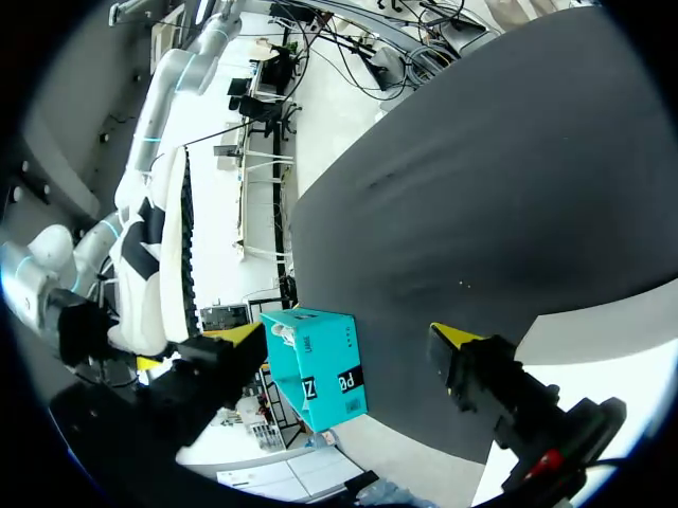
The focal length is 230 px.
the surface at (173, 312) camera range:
16.6 centimetres
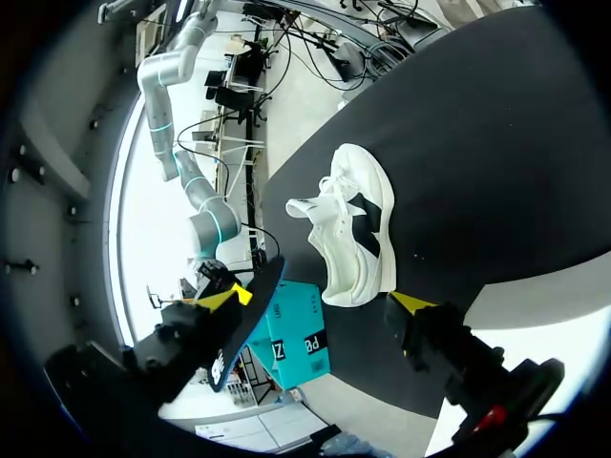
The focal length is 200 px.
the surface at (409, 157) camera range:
29.1 centimetres
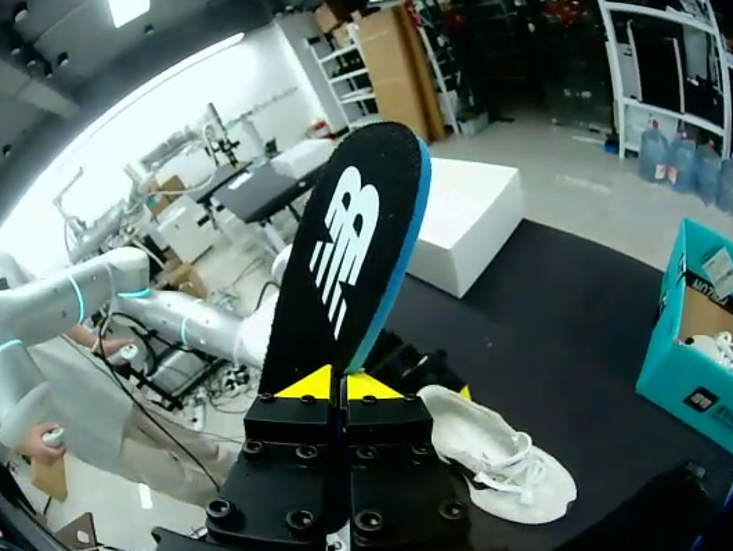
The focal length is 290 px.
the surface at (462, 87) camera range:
292.8 centimetres
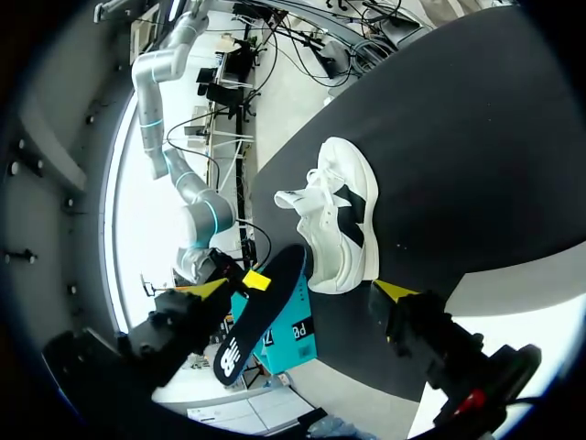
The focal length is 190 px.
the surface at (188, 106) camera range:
312.4 centimetres
